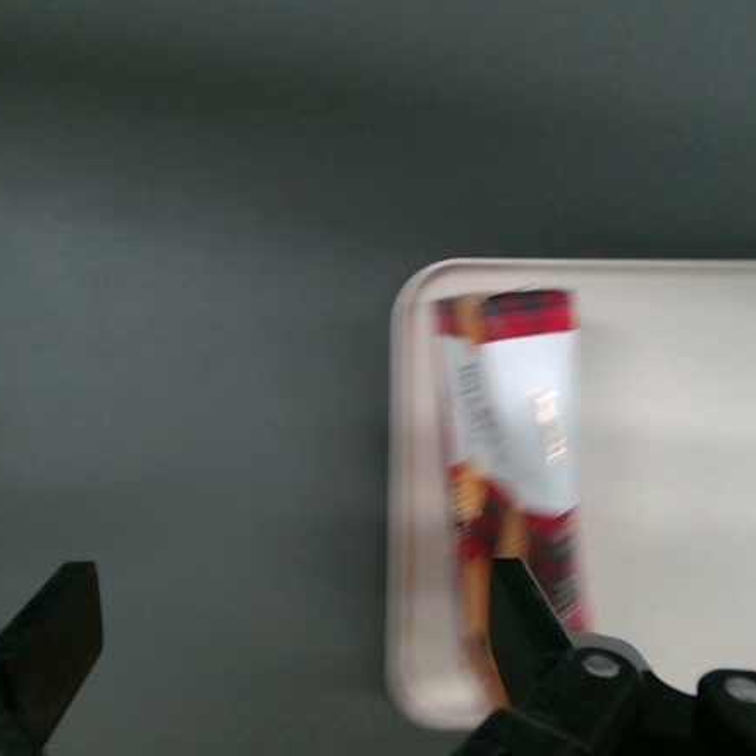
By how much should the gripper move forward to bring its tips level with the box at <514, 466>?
about 15.0cm
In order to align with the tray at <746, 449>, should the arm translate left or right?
right
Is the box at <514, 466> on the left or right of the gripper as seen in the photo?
right
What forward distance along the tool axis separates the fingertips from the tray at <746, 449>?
about 21.0cm
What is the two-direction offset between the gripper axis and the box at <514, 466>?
right 9.7cm; down 2.7cm
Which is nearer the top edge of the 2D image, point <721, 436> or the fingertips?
point <721, 436>
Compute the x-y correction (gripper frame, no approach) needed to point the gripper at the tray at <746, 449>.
right 24.6cm; down 3.8cm
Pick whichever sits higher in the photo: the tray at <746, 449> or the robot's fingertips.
the tray at <746, 449>
